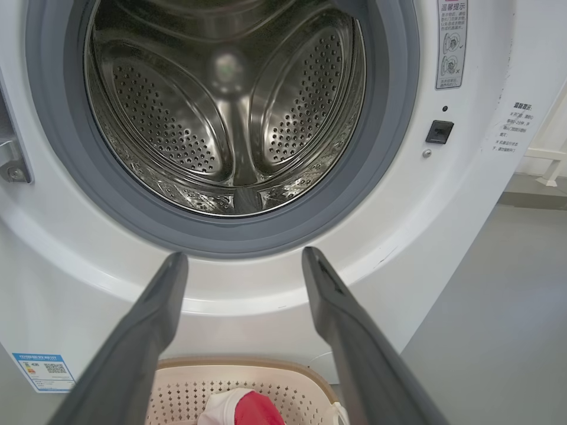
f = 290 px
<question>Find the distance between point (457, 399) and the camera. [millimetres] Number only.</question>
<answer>526</answer>
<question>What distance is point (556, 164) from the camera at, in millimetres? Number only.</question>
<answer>1387</answer>
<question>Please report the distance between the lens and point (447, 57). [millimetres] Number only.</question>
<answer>241</answer>
